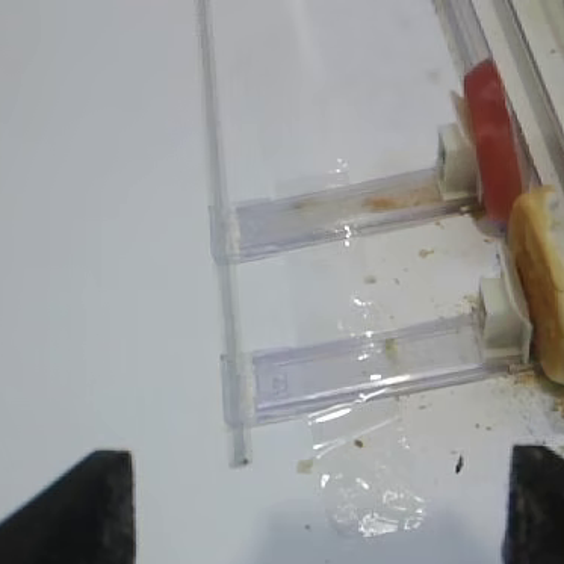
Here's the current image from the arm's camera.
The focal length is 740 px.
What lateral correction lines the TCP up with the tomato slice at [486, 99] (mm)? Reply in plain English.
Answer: To line the gripper up with the tomato slice at [486, 99], it needs to move 85 millimetres to the right.
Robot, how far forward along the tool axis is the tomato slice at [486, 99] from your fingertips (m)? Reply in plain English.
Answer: Moving straight along its axis, the tool tip reaches the level of the tomato slice at [486, 99] after 0.275 metres.
